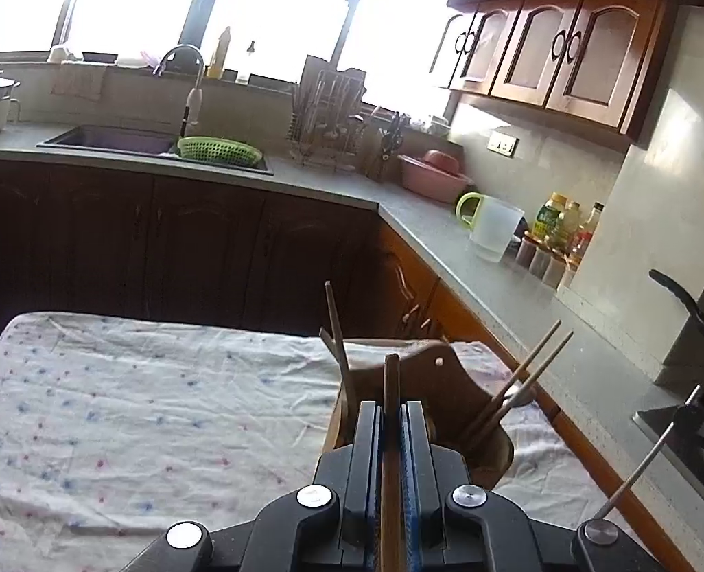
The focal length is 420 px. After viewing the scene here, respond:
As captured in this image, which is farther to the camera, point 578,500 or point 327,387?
point 327,387

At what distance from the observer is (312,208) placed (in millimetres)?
1446

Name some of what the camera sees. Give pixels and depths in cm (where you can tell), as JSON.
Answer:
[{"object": "table", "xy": [125, 435], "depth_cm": 40.2}, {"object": "wooden chopstick", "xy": [390, 524]}]

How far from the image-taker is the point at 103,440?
15.11 inches

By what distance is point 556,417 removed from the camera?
65.4 cm

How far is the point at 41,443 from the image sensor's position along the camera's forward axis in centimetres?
34.4

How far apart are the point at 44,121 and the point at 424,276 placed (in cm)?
176.6

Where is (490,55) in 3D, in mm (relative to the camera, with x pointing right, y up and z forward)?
(555, 966, 1567)

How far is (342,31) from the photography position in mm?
1603

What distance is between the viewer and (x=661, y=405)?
663 millimetres

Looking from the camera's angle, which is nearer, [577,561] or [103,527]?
[577,561]

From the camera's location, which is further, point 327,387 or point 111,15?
point 111,15

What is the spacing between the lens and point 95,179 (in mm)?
1183

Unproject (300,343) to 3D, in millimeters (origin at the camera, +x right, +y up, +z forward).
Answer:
(-79, -88, 660)

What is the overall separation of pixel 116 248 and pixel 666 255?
1580 mm

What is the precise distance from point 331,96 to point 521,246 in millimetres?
1025

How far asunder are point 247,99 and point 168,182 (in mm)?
646

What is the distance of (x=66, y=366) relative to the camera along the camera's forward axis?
0.459 metres
